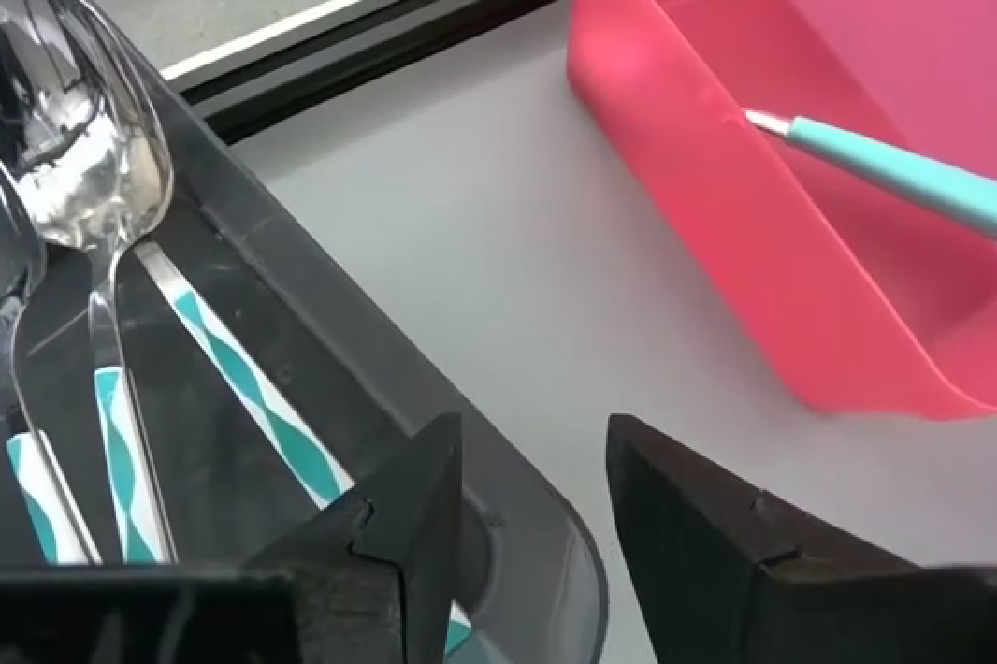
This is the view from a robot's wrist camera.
Q1. The teal-handled spoon at [926, 178] sits toward which compass direction, west or east, if this photo was taken with the camera level and looking south?
A1. west

Q2. After mirroring the image top-to-bottom, is the grey bin at [348, 391] on the left or right side?
A2. left

